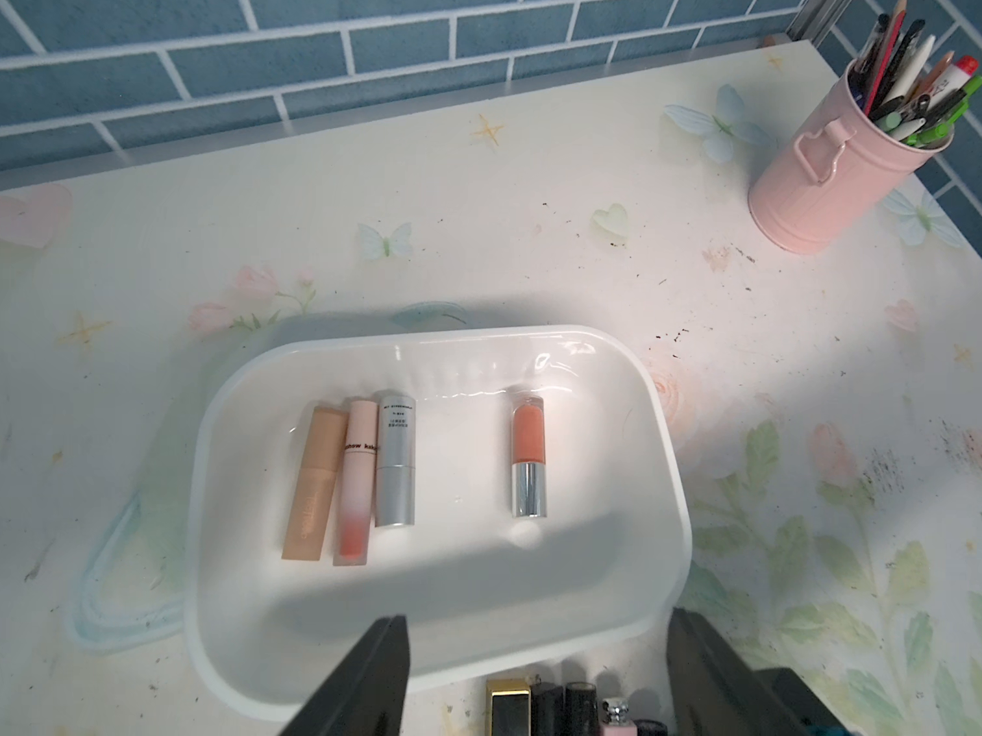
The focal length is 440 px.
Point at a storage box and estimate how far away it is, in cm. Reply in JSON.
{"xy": [666, 455], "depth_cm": 25.5}
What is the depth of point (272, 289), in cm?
31.0
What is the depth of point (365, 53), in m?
0.365
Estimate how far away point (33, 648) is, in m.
0.222
